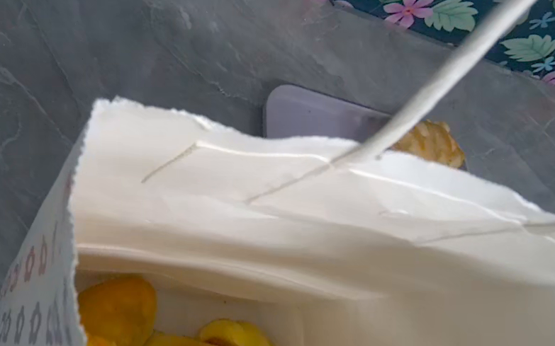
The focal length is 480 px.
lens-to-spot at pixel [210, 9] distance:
50.5 cm
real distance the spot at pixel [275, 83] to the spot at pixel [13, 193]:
29.3 cm
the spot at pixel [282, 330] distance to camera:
35.8 cm
